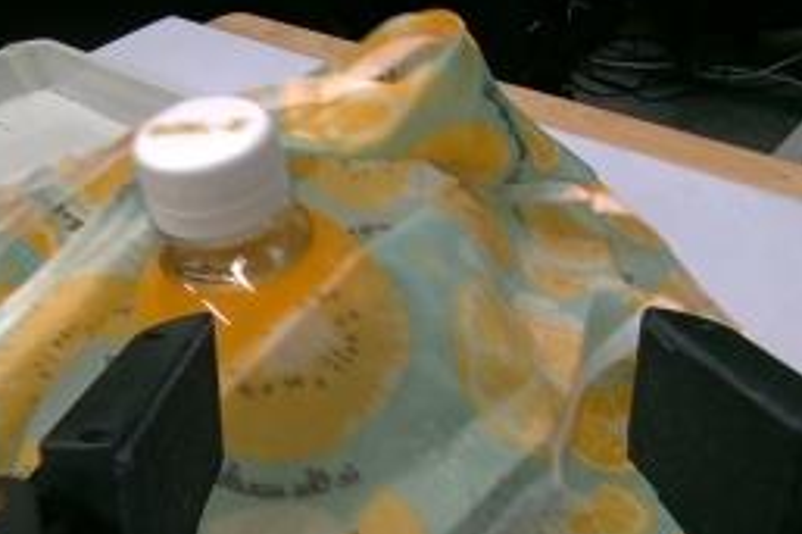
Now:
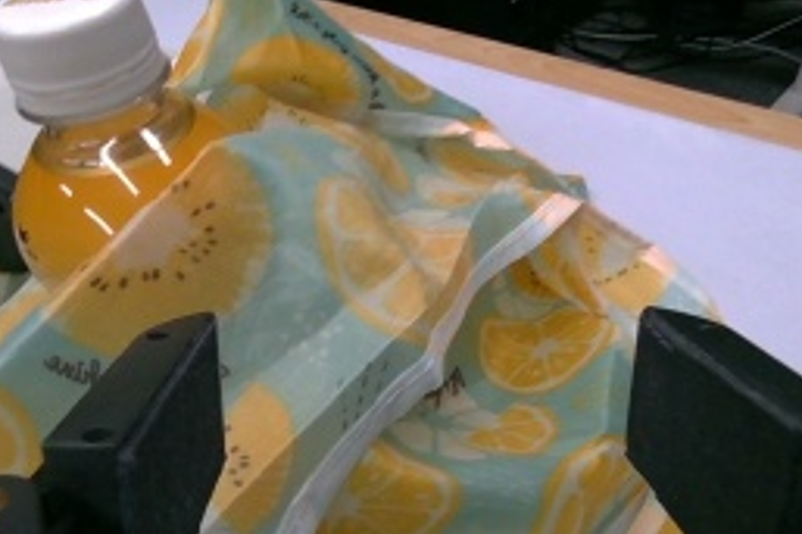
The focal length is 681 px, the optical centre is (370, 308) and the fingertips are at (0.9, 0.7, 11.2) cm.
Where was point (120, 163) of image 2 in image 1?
[251, 279]
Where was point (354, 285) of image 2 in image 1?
[486, 398]
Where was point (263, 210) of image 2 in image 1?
[402, 320]
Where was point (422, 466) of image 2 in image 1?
out of view
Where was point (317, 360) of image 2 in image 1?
[448, 470]
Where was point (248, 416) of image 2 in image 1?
[378, 525]
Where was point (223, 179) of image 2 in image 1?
[366, 289]
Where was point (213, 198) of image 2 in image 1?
[356, 307]
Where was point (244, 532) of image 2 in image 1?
out of view
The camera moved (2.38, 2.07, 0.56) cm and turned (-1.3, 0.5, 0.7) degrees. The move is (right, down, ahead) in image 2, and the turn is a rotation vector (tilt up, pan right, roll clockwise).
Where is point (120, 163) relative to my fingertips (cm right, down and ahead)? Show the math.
In image 1: (251, 279)
Lens distortion: small
With the camera's turn undone = (251, 279) rotated by (1.3, -0.5, -0.7) degrees = (244, 265)
Parallax in x = 244 - 120 = 124 px
Pixels from centre = 244 - 370 = -126 px
Depth = (focal length · move right - pixels from centre · move ahead) / parallax = (681 · 2.38 - (-126) · 0.56) / 124 = (1620.78 - (-70.56)) / 124 = 1691.34 / 124 = 13.6 cm
Right of the camera = (x - centre x) · depth / focal length = (120 - 370) · 13.6 / 681 = -5.0 cm
Down from the camera = (y - centre y) · depth / focal length = (163 - 308) · 13.6 / 681 = -2.9 cm
From the fingertips = (right, down, depth) - fingertips = (-5.0, -2.9, 13.6) - (0.9, 0.7, 11.2) = (-5.9, -3.6, 2.4) cm
Would closing now pinch that exact spot? no
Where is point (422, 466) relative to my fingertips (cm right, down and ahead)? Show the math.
In image 1: out of view, so can't triangulate
Estimated depth ≈ 15.2 cm
Right of the camera = (x - centre x) · depth / focal length = (422 - 370) · 15.2 / 681 = 1.2 cm
Down from the camera = (y - centre y) · depth / focal length = (466 - 308) · 15.2 / 681 = 3.5 cm
From the fingertips = (right, down, depth) - fingertips = (1.2, 3.5, 15.2) - (0.9, 0.7, 11.2) = (0.3, 2.8, 4.0) cm
Would closing now pinch that exact spot? no
